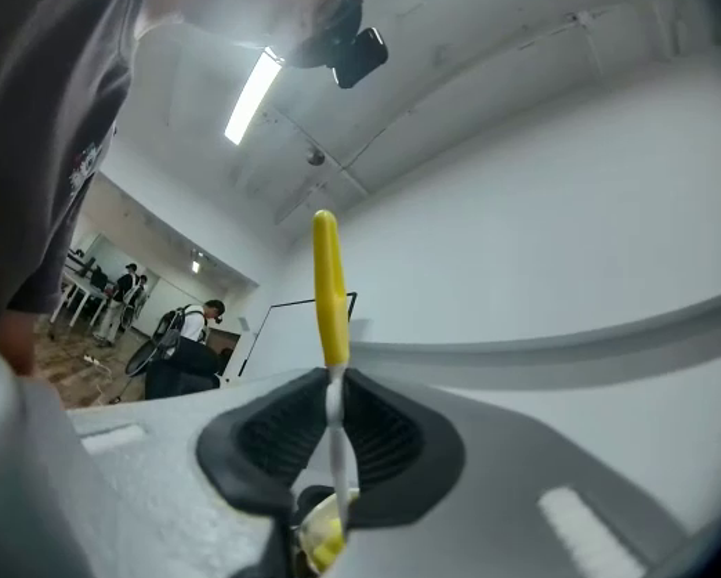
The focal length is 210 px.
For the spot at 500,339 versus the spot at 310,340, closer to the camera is the spot at 500,339.
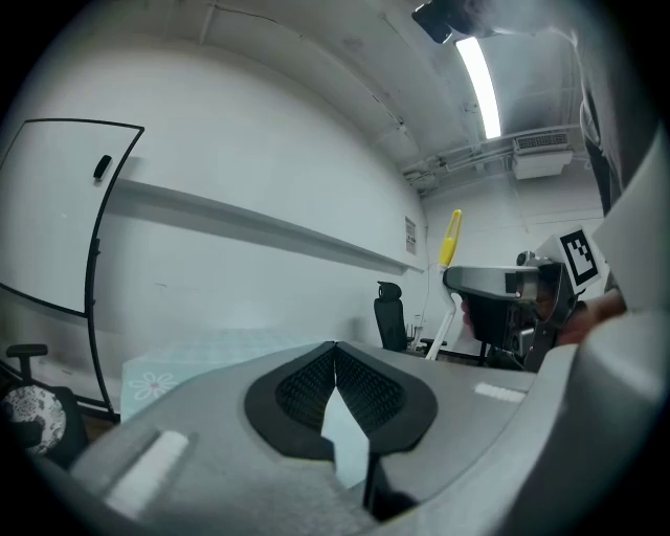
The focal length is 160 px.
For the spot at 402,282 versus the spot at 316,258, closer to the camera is the spot at 316,258.
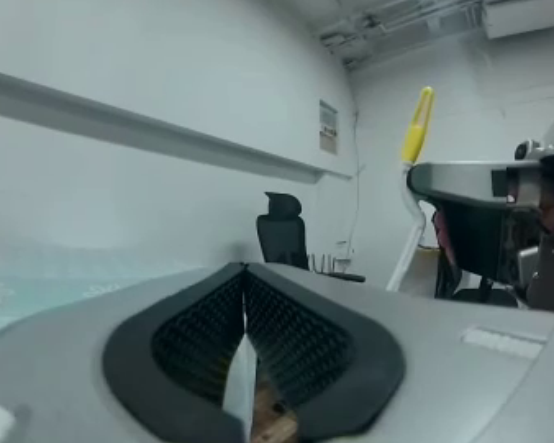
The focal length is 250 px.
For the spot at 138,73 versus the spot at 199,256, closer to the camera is the spot at 138,73.
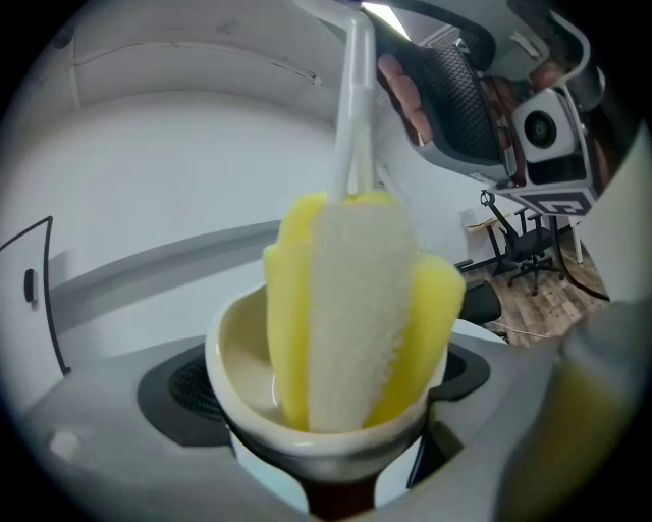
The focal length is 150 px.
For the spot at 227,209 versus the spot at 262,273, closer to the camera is the spot at 227,209.
